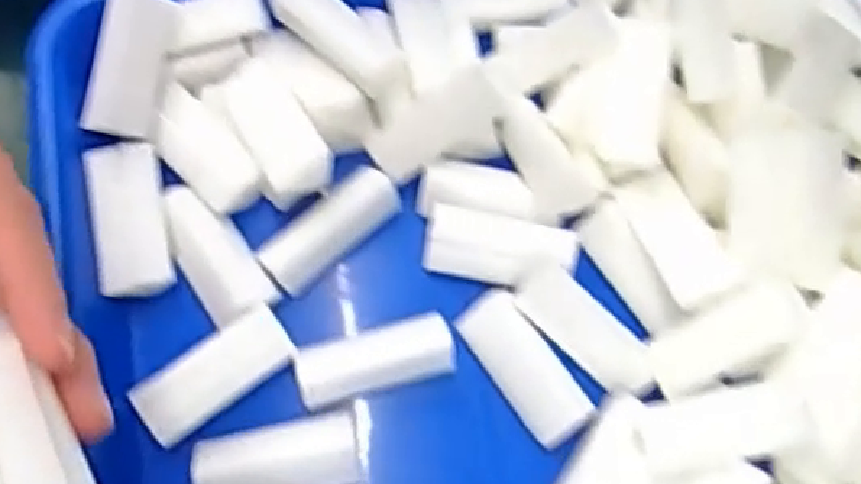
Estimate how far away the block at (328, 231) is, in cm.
29.7
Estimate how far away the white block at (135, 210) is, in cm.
29.0
